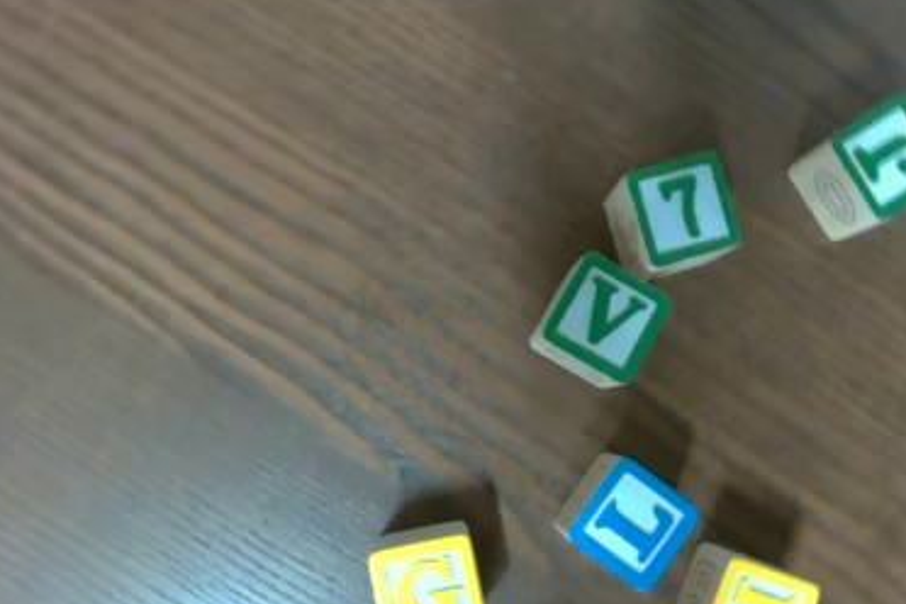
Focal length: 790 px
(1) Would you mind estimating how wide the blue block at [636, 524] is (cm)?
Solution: 3.1 cm
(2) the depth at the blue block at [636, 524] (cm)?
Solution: 23.4 cm
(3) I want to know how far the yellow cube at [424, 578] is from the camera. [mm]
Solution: 230 mm
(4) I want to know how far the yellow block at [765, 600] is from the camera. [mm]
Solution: 237 mm
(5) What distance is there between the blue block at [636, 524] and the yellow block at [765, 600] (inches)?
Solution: 1.8 in
